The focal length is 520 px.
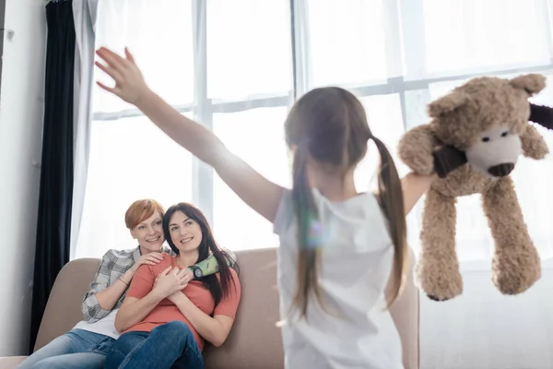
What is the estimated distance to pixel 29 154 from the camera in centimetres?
302

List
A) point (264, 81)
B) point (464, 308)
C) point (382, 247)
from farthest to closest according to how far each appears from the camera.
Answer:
point (264, 81) → point (464, 308) → point (382, 247)

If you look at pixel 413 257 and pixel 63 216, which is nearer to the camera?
pixel 413 257

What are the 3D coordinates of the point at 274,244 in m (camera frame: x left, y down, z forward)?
(0.01, 0.30, 2.56)

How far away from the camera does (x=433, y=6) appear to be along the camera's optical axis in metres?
2.47

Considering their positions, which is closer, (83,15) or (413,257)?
(413,257)

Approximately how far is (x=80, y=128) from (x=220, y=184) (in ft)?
3.08

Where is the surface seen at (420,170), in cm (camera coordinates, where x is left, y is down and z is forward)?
(-25, -2, 91)

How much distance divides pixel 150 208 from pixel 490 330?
5.01ft

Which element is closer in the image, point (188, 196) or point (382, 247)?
point (382, 247)

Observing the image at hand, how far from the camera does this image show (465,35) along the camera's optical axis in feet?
7.91

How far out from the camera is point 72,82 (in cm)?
312

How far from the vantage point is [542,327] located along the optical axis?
2117mm

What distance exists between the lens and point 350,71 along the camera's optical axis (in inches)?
102

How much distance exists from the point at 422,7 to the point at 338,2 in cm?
42

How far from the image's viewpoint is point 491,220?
1.00 metres

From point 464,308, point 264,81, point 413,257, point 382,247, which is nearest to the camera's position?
point 382,247

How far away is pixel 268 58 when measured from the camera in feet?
9.06

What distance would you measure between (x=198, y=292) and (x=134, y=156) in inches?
47.8

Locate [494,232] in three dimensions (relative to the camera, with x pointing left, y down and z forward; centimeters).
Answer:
(-41, 9, 98)

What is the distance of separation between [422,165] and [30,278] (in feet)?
8.74

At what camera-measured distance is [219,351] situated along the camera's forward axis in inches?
80.0

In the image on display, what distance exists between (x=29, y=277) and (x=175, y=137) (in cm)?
239
